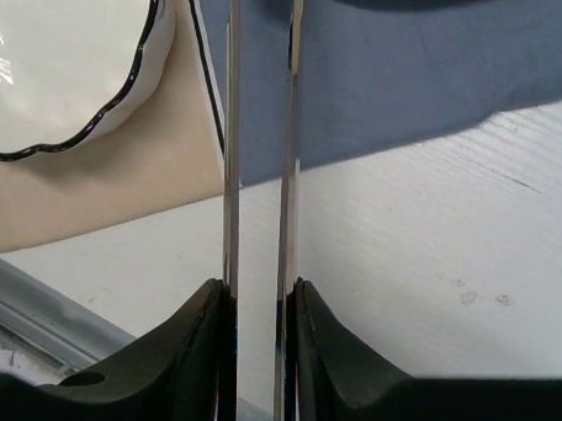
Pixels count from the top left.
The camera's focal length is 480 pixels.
Input: Quick one: depth of the spot at pixel column 528, row 8? No need to be exact.
Output: 20 centimeters
Input: Quick one: depth of the spot at pixel column 122, row 138? No need to be exact.
Output: 25 centimeters
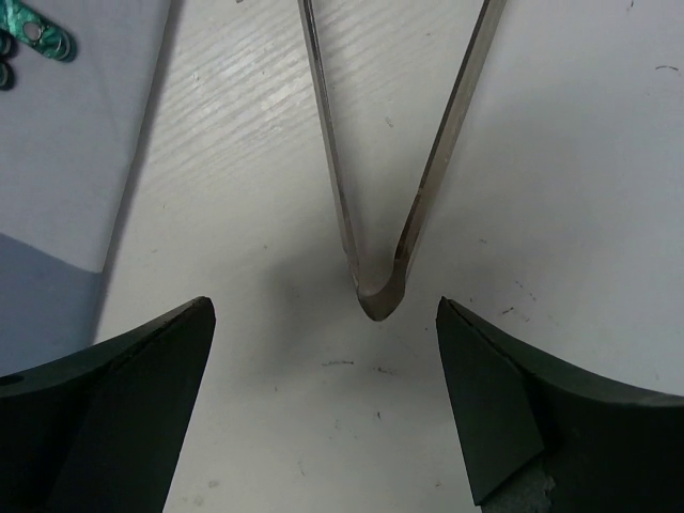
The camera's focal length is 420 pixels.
Input: Quick one: depth of the spot at pixel column 216, row 73? No need to be exact.
Output: 16 centimeters
Input: Quick one: depth of the spot at pixel column 552, row 207? No need to be exact.
Output: 18 centimeters
